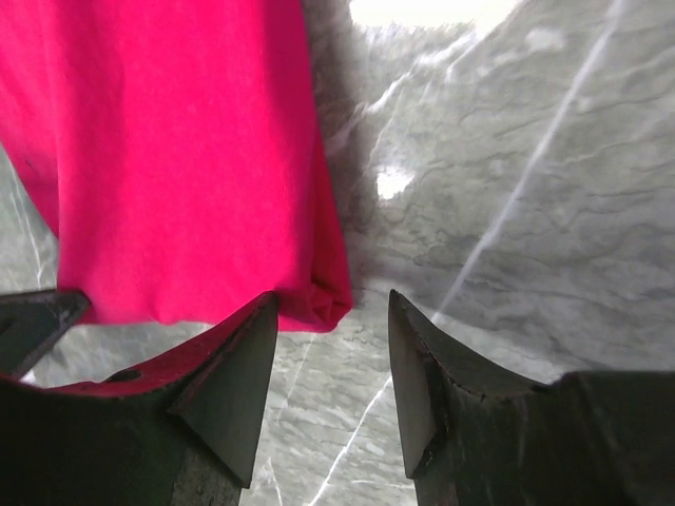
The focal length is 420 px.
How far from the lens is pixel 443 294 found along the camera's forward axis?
14.8 cm

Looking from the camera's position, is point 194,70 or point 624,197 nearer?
point 624,197

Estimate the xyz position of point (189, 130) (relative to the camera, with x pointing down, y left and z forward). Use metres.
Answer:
(-0.046, 0.060, 0.158)

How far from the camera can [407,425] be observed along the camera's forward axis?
10.2cm

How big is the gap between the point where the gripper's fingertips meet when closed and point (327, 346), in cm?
5.0

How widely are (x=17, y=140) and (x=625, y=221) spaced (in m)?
0.291

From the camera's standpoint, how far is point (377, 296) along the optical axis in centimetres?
16.4

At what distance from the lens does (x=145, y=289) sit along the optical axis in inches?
8.38

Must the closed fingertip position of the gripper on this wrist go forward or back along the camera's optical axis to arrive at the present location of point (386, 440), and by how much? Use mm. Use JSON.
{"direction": "forward", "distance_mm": 49}

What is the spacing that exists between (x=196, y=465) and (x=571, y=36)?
0.124 meters

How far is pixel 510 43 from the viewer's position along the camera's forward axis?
106 millimetres

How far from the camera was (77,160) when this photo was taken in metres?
0.179

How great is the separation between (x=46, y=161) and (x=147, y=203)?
3.53 inches

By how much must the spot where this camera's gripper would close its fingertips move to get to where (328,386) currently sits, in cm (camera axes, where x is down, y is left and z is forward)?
(4.8, 0.3, 5.5)

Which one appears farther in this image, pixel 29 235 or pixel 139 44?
pixel 29 235

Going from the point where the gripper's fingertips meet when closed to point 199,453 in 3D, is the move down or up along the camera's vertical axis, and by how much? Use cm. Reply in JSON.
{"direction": "down", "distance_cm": 1.8}

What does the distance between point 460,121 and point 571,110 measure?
0.029 meters

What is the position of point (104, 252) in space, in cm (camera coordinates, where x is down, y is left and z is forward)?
(0.1, 12.5, 21.3)

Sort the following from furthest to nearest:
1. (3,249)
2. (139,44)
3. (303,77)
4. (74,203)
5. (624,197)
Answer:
(3,249), (74,203), (139,44), (303,77), (624,197)

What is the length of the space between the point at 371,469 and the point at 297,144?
0.564 ft

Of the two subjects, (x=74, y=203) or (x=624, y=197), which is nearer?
(x=624, y=197)

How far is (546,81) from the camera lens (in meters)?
0.106

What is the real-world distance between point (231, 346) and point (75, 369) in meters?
0.395

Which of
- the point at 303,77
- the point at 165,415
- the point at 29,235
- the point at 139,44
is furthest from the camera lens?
the point at 29,235

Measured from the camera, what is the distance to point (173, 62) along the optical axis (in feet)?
0.486

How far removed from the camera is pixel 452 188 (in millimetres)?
130

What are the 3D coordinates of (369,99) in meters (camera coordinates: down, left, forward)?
(-0.048, -0.008, 0.132)
